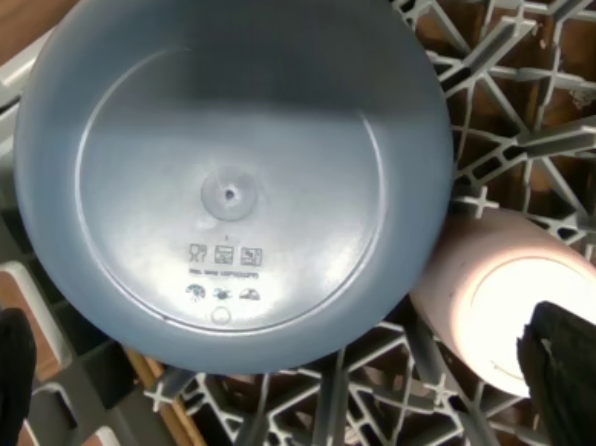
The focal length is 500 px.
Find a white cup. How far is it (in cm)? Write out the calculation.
Location: (500, 268)
Opposite edges: (456, 353), (564, 245)
Size in the image = √((564 - 456)² + (353 - 245)²) = 153 px
Actual size ≈ 5.6 cm
Depth = focal length × actual size / size in the image = 500 × 5.6 / 153 = 18.3 cm
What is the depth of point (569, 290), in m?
0.174
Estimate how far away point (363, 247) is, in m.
0.194
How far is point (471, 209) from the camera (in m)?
0.207
